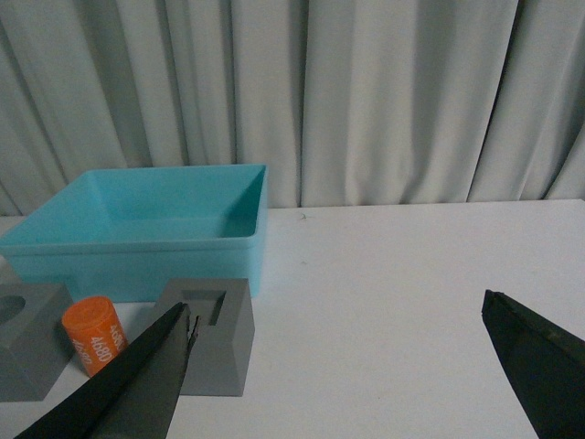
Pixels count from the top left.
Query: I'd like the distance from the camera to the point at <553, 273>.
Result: 52.0 cm
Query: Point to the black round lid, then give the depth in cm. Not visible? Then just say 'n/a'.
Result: n/a
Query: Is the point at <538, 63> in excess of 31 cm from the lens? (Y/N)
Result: Y
